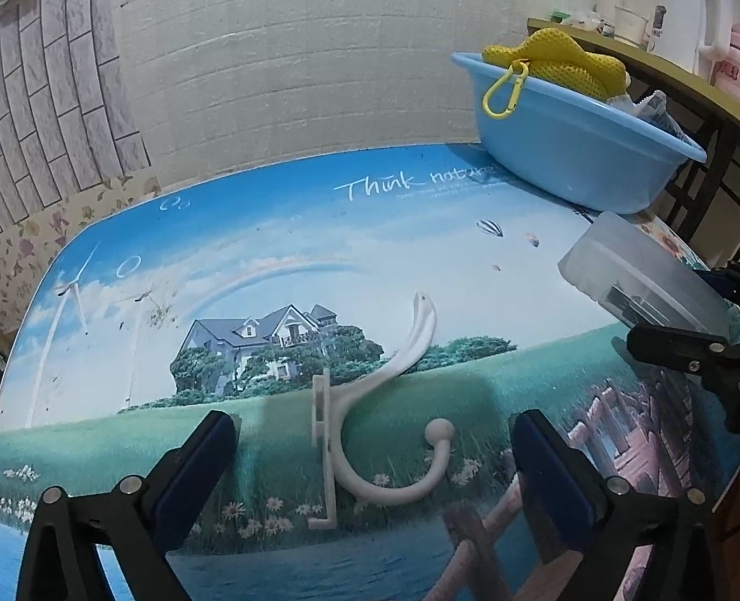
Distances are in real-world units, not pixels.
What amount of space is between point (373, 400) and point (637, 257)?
0.504 feet

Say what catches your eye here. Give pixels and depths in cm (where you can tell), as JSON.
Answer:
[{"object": "dark-framed shelf", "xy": [694, 92]}, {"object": "white plastic hook", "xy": [338, 426], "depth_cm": 11.0}, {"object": "basin", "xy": [575, 136], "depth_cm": 17.0}, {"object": "picture-printed table", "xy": [263, 238], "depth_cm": 19.3}]

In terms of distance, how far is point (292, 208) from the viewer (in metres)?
0.22

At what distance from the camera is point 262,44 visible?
47.7cm

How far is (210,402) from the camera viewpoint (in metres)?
0.12

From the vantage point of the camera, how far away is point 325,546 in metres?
0.08

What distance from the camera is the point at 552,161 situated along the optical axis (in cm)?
20.1

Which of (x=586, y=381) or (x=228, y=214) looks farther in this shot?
(x=228, y=214)

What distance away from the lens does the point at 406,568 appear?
0.256 ft

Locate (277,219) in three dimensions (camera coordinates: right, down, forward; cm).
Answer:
(-6.0, -5.3, 20.6)

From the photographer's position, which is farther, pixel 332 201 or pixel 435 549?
pixel 332 201

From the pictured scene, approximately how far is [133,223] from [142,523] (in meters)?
0.26

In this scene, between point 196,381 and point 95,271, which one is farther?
point 95,271

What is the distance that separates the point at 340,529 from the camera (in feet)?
0.29

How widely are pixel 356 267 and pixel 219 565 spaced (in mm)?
149

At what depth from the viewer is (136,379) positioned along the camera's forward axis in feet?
0.41

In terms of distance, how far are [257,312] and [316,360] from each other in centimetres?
4.1

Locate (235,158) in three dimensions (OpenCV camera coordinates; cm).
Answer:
(-30.0, -32.0, 64.9)
